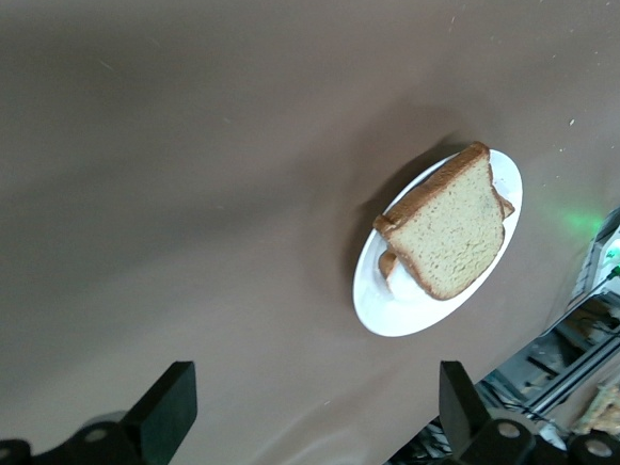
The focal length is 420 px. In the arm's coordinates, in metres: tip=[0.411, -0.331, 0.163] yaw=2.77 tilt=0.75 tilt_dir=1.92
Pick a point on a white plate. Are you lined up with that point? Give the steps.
White plate: at (401, 310)
Spot straight below the gripper: (202, 189)
Gap right in the image ≈ 0.172 m
Gap up in the image ≈ -0.210 m
Image right, in the arm's axes = (cos(yaw), sin(yaw)) = (cos(2.77), sin(2.77)) = (-0.932, 0.363)
Image up, in the arm's axes = (-sin(yaw), cos(yaw)) = (-0.363, -0.932)
Move = gap right × image right + gap up × image up = 0.172 × (-0.932, 0.363) + (-0.210) × (-0.363, -0.932) = (-0.084, 0.258) m
Goal = tip + move = (0.411, -0.331) + (-0.084, 0.258) = (0.327, -0.073) m
Distance to move = √((-0.084)² + 0.258²) = 0.271 m
Lined up (within 0.02 m)? 0.271 ≥ 0.02, so no
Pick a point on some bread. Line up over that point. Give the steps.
Bread: at (444, 230)
Spot straight below the gripper: (202, 189)
Gap right in the image ≈ 0.178 m
Gap up in the image ≈ -0.076 m
Image right, in the arm's axes = (cos(yaw), sin(yaw)) = (cos(2.77), sin(2.77)) = (-0.932, 0.363)
Image up, in the arm's axes = (-sin(yaw), cos(yaw)) = (-0.363, -0.932)
Move = gap right × image right + gap up × image up = 0.178 × (-0.932, 0.363) + (-0.076) × (-0.363, -0.932) = (-0.138, 0.135) m
Goal = tip + move = (0.411, -0.331) + (-0.138, 0.135) = (0.273, -0.196) m
Distance to move = √((-0.138)² + 0.135²) = 0.193 m
Already lined up (within 0.02 m)? 0.193 ≥ 0.02, so no
